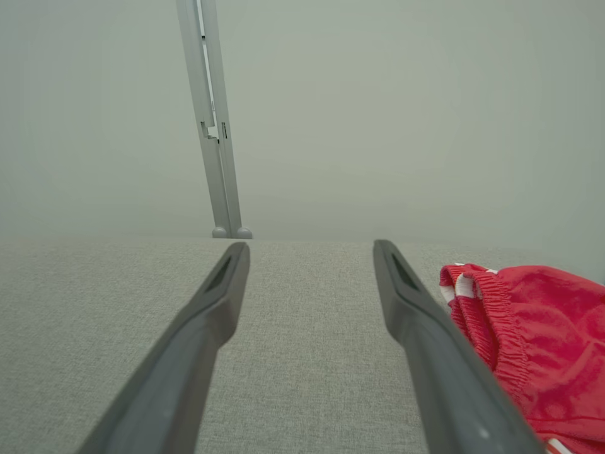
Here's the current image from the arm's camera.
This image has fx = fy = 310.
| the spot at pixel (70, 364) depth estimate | 10.5 inches. |
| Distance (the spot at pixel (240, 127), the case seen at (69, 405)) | Not in frame. |
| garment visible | Yes. |
